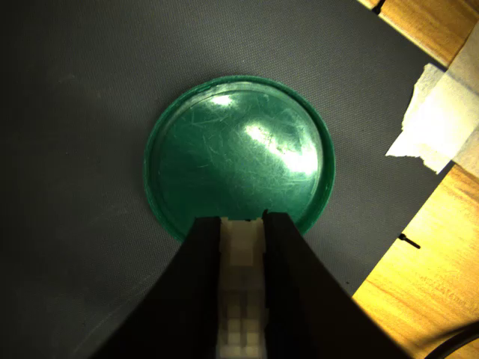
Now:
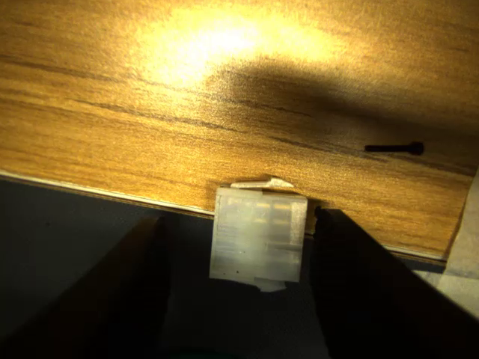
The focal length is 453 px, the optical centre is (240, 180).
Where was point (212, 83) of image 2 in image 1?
out of view
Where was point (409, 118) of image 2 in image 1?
out of view
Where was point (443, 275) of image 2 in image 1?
[458, 71]
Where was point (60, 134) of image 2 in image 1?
out of view
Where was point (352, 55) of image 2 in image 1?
out of view
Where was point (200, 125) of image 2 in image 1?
out of view
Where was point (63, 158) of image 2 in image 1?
out of view
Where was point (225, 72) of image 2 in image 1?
out of view
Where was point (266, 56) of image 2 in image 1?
out of view
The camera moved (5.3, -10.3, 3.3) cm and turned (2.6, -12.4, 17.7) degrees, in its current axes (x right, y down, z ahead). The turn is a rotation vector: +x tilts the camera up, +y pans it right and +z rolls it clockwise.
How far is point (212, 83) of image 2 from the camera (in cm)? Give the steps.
Match in image 1: out of view, so can't triangulate
Estimated depth ≈ 13.8 cm
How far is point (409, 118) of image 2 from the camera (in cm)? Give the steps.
Match in image 1: out of view, so can't triangulate
Estimated depth ≈ 13.8 cm
